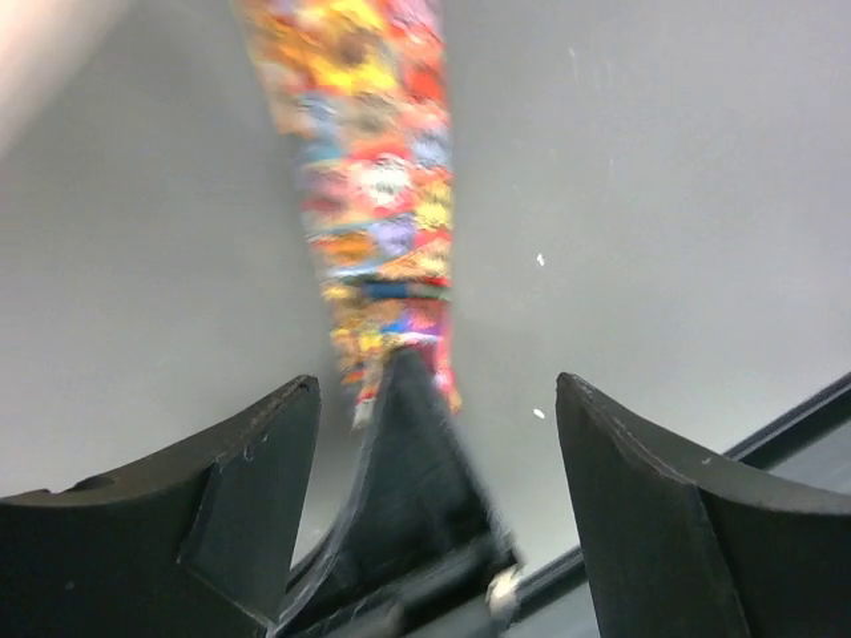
Question: What lateral offset separates the fabric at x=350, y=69 from the gripper's fingertips? I need it in inches. Reply in plain English.
Answer: 1.1 inches left, roughly.

Question: Determine the axial distance between the fingertips and the fabric. I need it in inches. Reply in plain English.
Answer: 3.6 inches forward.

